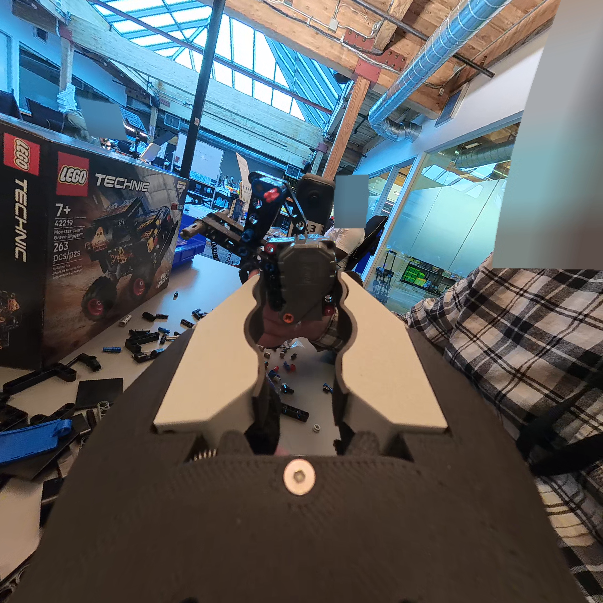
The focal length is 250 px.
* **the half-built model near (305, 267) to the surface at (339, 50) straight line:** 470 cm
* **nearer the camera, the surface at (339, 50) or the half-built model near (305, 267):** The half-built model near (305, 267)
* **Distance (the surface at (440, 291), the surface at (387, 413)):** 496 cm
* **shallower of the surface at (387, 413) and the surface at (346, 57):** The surface at (387, 413)
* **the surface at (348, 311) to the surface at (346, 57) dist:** 472 cm
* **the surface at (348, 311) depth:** 10 cm
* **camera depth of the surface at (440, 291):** 440 cm
